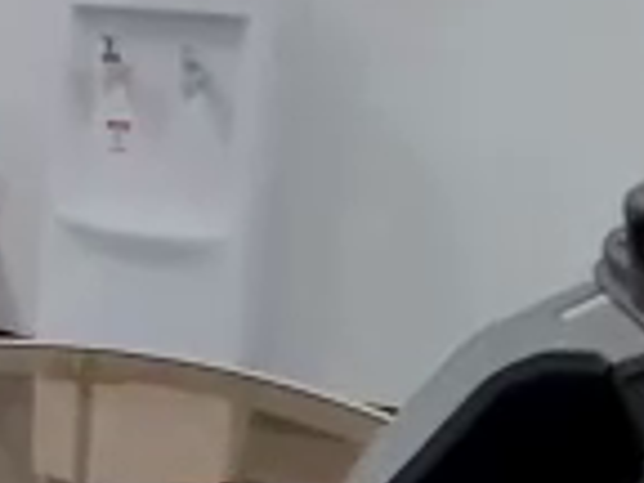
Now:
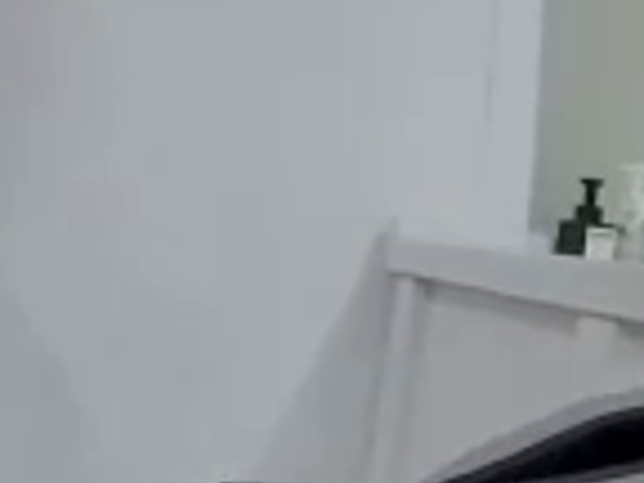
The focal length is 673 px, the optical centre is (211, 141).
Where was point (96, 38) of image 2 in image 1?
out of view
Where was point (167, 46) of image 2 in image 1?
out of view
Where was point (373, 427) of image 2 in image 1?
out of view
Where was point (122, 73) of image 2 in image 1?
out of view
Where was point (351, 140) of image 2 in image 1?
out of view
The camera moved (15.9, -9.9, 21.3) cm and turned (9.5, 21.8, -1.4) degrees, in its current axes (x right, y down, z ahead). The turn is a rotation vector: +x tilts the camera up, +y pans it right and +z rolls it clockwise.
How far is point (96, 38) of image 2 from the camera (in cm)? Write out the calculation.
In image 1: out of view, so can't triangulate
Depth by eye ~ 101.9 cm
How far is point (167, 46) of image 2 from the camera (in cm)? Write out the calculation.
In image 1: out of view, so can't triangulate
Depth by eye ~ 103.2 cm
